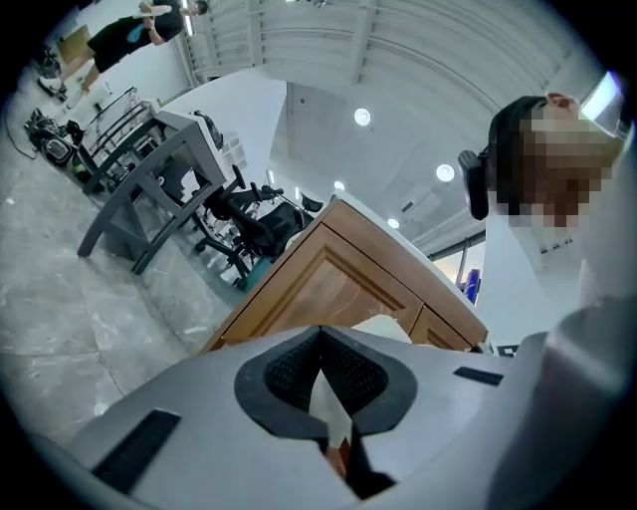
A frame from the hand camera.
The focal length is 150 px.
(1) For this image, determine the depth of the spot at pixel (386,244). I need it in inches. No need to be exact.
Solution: 12 inches
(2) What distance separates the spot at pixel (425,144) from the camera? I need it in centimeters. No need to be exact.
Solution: 333 centimeters
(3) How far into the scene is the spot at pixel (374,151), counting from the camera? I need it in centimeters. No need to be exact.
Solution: 468 centimeters
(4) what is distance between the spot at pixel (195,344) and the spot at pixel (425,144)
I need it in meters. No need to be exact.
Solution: 5.93 meters
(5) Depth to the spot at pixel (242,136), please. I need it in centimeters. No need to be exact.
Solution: 298 centimeters
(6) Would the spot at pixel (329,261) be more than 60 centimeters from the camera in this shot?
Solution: Nope
